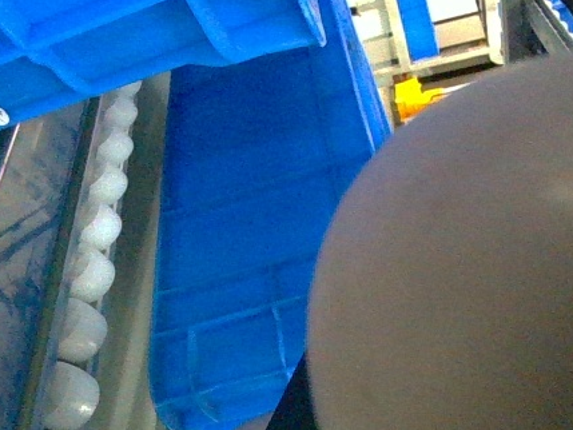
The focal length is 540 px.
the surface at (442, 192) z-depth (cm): 6.4
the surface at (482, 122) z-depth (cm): 6.6
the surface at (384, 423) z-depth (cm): 6.2
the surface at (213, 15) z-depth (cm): 13.5
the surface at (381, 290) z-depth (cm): 6.5
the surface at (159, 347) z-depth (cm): 29.3
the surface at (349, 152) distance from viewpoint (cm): 34.8
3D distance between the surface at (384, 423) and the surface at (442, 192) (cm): 2.8
